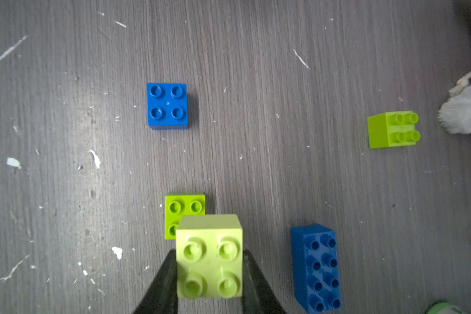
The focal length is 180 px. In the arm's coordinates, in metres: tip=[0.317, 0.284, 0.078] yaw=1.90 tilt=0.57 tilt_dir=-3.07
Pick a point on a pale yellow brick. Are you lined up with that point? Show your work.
Pale yellow brick: at (209, 255)
Going straight down, the gripper lands at: (216, 258)
Error right in the image: about -0.005 m
Error up in the image: about 0.007 m
Image right, in the arm's axes = (cos(yaw), sin(yaw)) = (cos(1.90), sin(1.90)) = (-0.323, 0.946)
Image up, in the arm's axes = (-sin(yaw), cos(yaw)) = (-0.946, -0.323)
Move = error right * image right + error up * image up = -0.005 * (-0.323, 0.946) + 0.007 * (-0.946, -0.323) = (-0.005, -0.007) m
Target = tip + move = (0.317, 0.284) + (-0.005, -0.007) = (0.312, 0.277) m
Distance to move = sqrt((-0.005)^2 + (-0.007)^2) = 0.009 m
Lined up (within 0.02 m)? 0.009 < 0.02, so yes
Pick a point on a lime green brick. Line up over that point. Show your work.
Lime green brick: at (178, 209)
Going straight down, the gripper lands at: (216, 258)
Error right in the image: about -0.022 m
Error up in the image: about 0.017 m
Image right, in the arm's axes = (cos(yaw), sin(yaw)) = (cos(1.90), sin(1.90)) = (-0.323, 0.946)
Image up, in the arm's axes = (-sin(yaw), cos(yaw)) = (-0.946, -0.323)
Move = error right * image right + error up * image up = -0.022 * (-0.323, 0.946) + 0.017 * (-0.946, -0.323) = (-0.009, -0.026) m
Target = tip + move = (0.317, 0.284) + (-0.009, -0.026) = (0.308, 0.258) m
Distance to move = sqrt((-0.009)^2 + (-0.026)^2) = 0.028 m
Lined up already (within 0.02 m)? 0.028 >= 0.02, so no
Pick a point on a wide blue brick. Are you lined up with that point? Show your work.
Wide blue brick: at (316, 267)
Going straight down, the gripper lands at: (216, 258)
Error right in the image: about 0.095 m
Error up in the image: about -0.030 m
Image right, in the arm's axes = (cos(yaw), sin(yaw)) = (cos(1.90), sin(1.90)) = (-0.323, 0.946)
Image up, in the arm's axes = (-sin(yaw), cos(yaw)) = (-0.946, -0.323)
Move = error right * image right + error up * image up = 0.095 * (-0.323, 0.946) + (-0.030) * (-0.946, -0.323) = (-0.002, 0.100) m
Target = tip + move = (0.317, 0.284) + (-0.002, 0.100) = (0.315, 0.384) m
Distance to move = sqrt((-0.002)^2 + 0.100^2) = 0.100 m
Lined up (within 0.02 m)? 0.100 >= 0.02, so no
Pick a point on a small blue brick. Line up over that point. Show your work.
Small blue brick: at (167, 105)
Going straight down, the gripper lands at: (216, 258)
Error right in the image: about -0.033 m
Error up in the image: about 0.093 m
Image right, in the arm's axes = (cos(yaw), sin(yaw)) = (cos(1.90), sin(1.90)) = (-0.323, 0.946)
Image up, in the arm's axes = (-sin(yaw), cos(yaw)) = (-0.946, -0.323)
Move = error right * image right + error up * image up = -0.033 * (-0.323, 0.946) + 0.093 * (-0.946, -0.323) = (-0.077, -0.061) m
Target = tip + move = (0.317, 0.284) + (-0.077, -0.061) = (0.240, 0.223) m
Distance to move = sqrt((-0.077)^2 + (-0.061)^2) = 0.098 m
Lined up already (within 0.02 m)? 0.098 >= 0.02, so no
